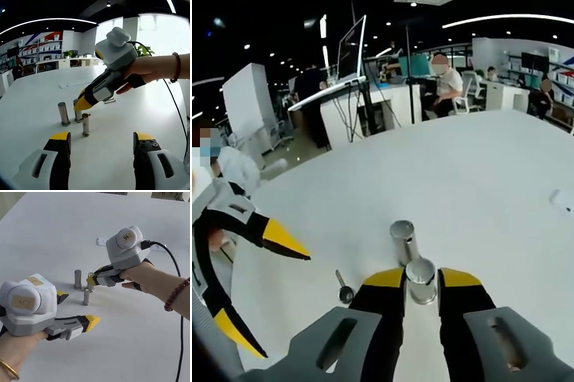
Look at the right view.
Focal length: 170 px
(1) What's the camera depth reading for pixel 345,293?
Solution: Roughly 10 cm
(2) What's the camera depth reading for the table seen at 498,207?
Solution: Roughly 20 cm
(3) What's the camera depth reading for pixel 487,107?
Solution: Roughly 262 cm
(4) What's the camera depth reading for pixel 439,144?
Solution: Roughly 37 cm
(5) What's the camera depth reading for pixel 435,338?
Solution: Roughly 10 cm
